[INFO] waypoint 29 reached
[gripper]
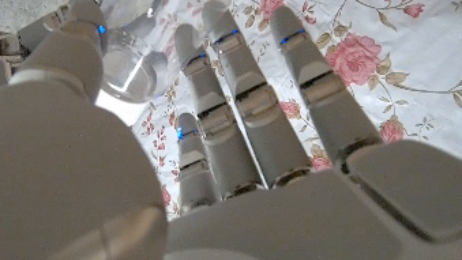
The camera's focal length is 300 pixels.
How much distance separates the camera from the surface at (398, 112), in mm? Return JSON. {"result_mm": 482}
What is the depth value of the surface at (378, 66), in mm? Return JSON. {"result_mm": 491}
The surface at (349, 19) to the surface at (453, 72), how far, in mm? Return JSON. {"result_mm": 158}
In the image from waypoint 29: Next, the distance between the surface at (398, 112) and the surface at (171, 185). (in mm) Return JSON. {"result_mm": 539}
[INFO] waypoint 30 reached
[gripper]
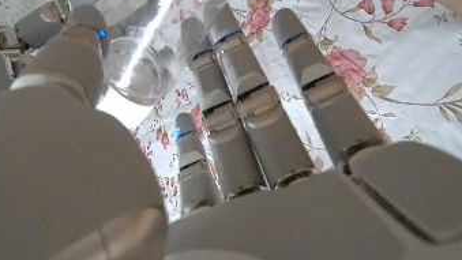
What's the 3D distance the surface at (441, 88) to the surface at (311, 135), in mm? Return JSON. {"result_mm": 185}
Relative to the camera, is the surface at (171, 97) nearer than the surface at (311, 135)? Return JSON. {"result": false}
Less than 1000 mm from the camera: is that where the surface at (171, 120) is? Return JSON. {"result": true}
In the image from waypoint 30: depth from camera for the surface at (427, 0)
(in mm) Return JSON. {"result_mm": 445}
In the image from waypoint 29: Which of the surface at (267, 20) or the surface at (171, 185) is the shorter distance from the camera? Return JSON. {"result": "surface at (267, 20)"}
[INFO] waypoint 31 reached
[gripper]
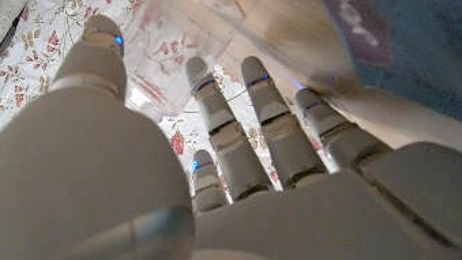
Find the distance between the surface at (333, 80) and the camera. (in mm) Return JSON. {"result_mm": 141}
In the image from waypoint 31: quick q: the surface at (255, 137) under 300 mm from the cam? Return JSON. {"result": false}
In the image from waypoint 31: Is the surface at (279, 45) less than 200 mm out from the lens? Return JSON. {"result": true}
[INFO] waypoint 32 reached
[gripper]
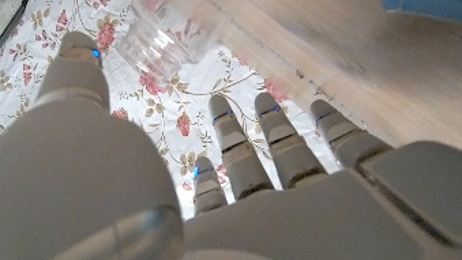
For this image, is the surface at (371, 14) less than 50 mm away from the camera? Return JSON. {"result": false}
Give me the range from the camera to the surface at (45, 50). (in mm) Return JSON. {"result_mm": 772}
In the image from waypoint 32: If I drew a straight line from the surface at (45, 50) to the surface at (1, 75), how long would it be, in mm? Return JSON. {"result_mm": 183}
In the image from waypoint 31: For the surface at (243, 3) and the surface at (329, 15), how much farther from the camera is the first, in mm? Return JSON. {"result_mm": 46}
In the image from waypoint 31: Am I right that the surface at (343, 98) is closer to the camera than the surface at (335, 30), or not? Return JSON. {"result": false}
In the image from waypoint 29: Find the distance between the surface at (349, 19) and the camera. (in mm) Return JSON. {"result_mm": 515}
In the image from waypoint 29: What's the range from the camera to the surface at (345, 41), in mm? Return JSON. {"result_mm": 518}
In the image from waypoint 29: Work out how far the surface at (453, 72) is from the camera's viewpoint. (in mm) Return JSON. {"result_mm": 441}
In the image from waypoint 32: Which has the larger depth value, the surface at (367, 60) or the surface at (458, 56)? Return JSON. {"result": "surface at (367, 60)"}
